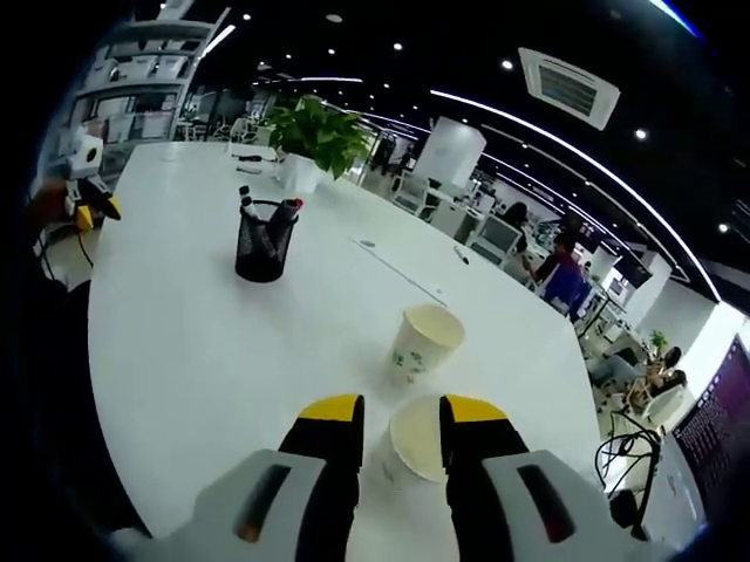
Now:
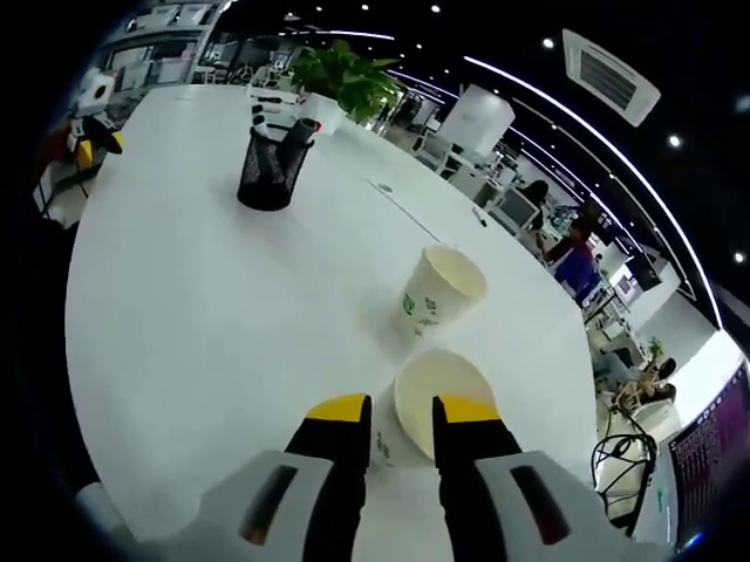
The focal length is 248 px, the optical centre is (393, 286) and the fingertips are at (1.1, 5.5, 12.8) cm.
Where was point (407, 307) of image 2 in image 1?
[397, 360]
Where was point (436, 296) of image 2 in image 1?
[420, 349]
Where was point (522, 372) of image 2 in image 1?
[513, 399]
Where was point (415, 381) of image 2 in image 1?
[409, 422]
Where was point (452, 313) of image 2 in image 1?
[435, 361]
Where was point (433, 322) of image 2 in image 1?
[421, 370]
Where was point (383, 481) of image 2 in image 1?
[391, 501]
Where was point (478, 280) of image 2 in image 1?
[457, 328]
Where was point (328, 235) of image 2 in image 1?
[320, 301]
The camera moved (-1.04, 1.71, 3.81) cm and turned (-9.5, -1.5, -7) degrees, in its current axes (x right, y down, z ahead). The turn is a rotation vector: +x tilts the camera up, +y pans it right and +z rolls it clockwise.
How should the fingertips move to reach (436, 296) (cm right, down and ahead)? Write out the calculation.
Same point in image 1: (420, 349)
Lens distortion: too large to triangulate
Depth by eye: about 20.8 cm
Right of the camera = (x - centre x) * depth / focal length = (436 - 393) * 20.8 / 248 = 3.6 cm
Down from the camera = (y - centre y) * depth / focal length = (296 - 286) * 20.8 / 248 = 0.8 cm
Offset = (right, down, depth) - fingertips = (3.6, 0.8, 20.8) - (1.1, 5.5, 12.8) = (2.5, -4.7, 8.0) cm
Between the fingers? no
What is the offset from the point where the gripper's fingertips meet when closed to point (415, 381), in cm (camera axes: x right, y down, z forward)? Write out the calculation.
Same point in image 1: (409, 422)
Lens distortion: too large to triangulate
Depth by eye: about 11.6 cm
Right of the camera: about 1.1 cm
Down from the camera: about 4.7 cm
Offset = (right, down, depth) - fingertips = (1.1, 4.7, 11.6) - (1.1, 5.5, 12.8) = (0.0, -0.8, -1.2) cm
Between the fingers? yes
